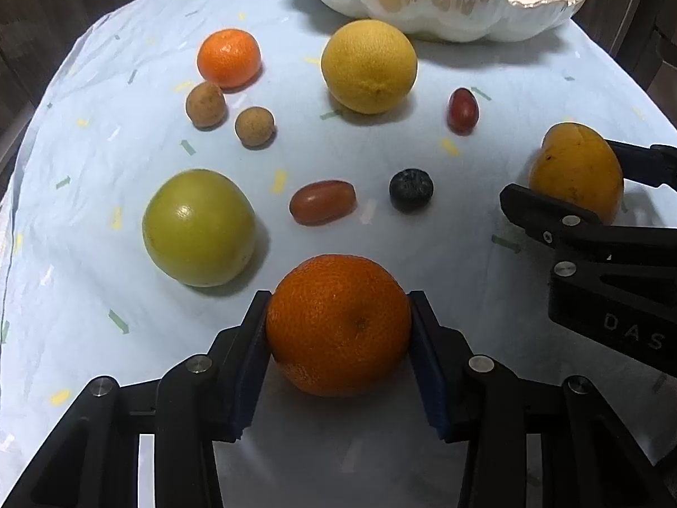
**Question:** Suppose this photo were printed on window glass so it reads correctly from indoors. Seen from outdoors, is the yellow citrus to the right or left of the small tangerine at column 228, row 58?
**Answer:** left

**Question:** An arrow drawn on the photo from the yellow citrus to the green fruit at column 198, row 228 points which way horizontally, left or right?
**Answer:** left

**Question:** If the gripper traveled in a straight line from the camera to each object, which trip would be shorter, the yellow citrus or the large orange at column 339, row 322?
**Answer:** the large orange

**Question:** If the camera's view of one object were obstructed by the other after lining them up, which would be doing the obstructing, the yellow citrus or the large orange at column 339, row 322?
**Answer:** the large orange

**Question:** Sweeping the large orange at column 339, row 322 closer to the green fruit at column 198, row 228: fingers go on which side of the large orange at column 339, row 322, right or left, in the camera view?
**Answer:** right

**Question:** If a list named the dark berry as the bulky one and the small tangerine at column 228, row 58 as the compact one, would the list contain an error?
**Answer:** yes

